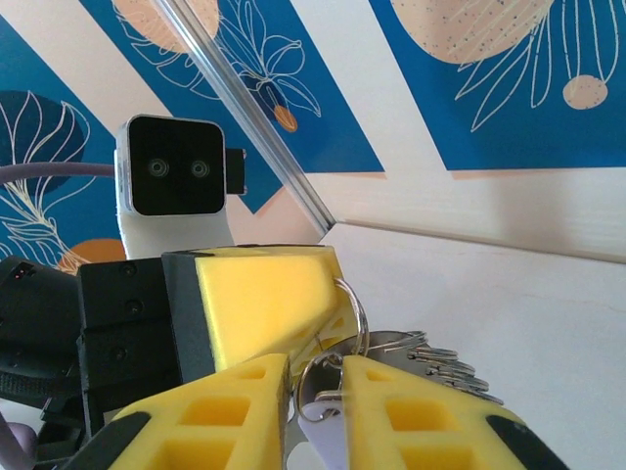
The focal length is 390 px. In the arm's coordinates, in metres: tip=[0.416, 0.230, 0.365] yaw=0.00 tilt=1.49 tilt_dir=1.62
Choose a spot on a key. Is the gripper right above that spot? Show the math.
Key: pixel (322, 429)
Where the gripper would land: (335, 393)
Offset right in the picture ≈ -0.008 m
Offset up in the picture ≈ -0.003 m
Picture right, in the arm's axes = (cos(yaw), sin(yaw)) = (cos(0.00), sin(0.00)) = (1.000, 0.000)
Picture up, in the arm's axes = (-sin(yaw), cos(yaw)) = (0.000, 1.000)
Move = offset right · picture right + offset up · picture up = -0.008 · (1.000, 0.000) + (-0.003) · (0.000, 1.000) = (-0.008, -0.003) m
New position = tip + move = (0.416, 0.230) + (-0.008, -0.003) = (0.408, 0.227) m
Distance to move = √((-0.008)² + (-0.003)²) = 0.009 m
Lined up (within 0.02 m)? 0.009 < 0.02, so yes
